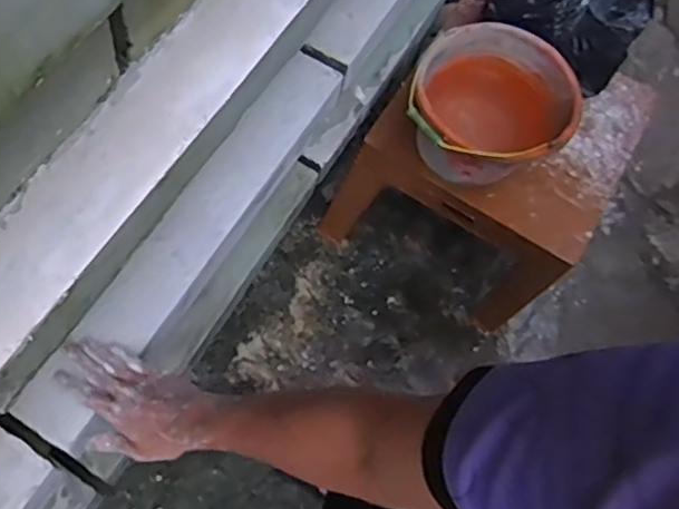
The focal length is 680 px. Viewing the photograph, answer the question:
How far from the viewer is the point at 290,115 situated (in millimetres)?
910

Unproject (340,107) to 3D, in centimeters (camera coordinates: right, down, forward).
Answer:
(-0.1, -27.8, 125.6)

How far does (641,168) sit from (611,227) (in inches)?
8.23

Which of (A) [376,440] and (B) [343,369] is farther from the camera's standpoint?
(B) [343,369]

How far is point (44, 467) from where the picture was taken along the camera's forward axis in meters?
0.693

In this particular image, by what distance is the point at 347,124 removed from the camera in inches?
49.65

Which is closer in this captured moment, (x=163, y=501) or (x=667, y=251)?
(x=163, y=501)

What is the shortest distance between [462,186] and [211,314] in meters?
0.536

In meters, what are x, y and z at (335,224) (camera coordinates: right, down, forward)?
(-0.016, -0.074, 1.593)

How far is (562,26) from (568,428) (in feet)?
3.824

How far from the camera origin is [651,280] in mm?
1776

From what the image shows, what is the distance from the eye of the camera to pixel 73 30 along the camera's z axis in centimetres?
31.7

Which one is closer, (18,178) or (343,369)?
(18,178)

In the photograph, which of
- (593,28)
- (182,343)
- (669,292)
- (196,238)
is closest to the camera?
(196,238)

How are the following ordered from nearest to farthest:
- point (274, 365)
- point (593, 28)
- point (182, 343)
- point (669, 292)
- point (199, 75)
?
point (199, 75) < point (182, 343) < point (593, 28) < point (274, 365) < point (669, 292)

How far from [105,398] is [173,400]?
0.084 m

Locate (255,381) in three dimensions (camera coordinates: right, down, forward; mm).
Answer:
(-194, 283, 1539)

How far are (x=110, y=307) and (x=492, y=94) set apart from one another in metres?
0.812

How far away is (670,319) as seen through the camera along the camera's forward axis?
1.712m

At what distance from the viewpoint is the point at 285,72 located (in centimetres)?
92.2

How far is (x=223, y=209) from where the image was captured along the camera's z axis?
2.763ft

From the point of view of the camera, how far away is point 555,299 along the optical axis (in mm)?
1756

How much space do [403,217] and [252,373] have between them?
0.559 m
